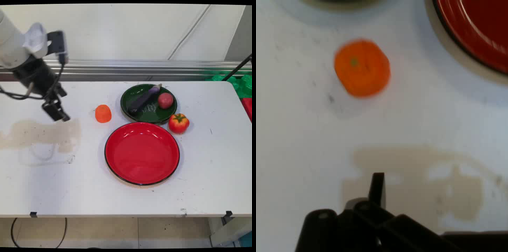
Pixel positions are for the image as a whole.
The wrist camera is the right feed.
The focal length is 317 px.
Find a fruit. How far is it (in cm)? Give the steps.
Position in the image: (362, 69)
Endpoints: (339, 80), (386, 56)
Size in pixels = sqrt((386 - 339)**2 + (80 - 56)**2) = 53 px
Physical size ~ 5.7 cm
Depth = focal length * physical size / size in pixels = 317 * 5.7 / 53 = 34.1 cm
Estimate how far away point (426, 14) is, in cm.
38.3
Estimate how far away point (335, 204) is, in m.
0.389
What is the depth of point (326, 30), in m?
0.402
